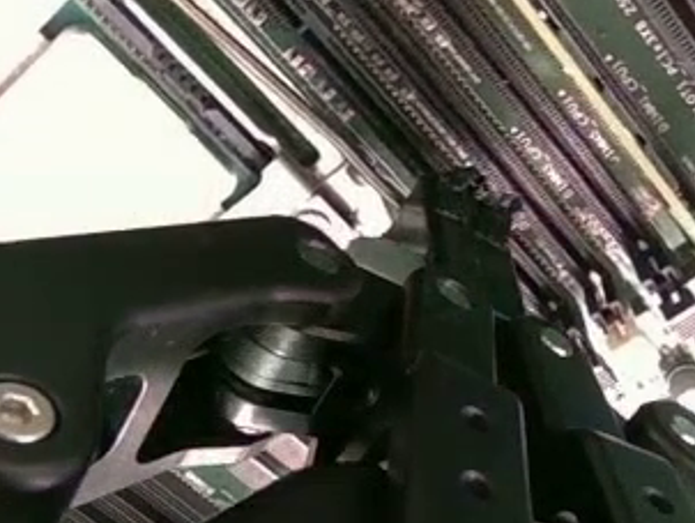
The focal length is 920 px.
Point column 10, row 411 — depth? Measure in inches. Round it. Roughly 3 inches from the viewpoint.
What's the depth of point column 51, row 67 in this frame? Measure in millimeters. The camera is 151 millimeters from point column 51, row 67.
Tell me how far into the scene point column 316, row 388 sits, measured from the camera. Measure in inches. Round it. 5 inches or so.
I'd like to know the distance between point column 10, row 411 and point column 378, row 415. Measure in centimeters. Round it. Around 4 centimeters.
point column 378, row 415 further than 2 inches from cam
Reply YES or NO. YES.
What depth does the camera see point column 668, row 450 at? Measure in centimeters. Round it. 11 centimeters from the camera.
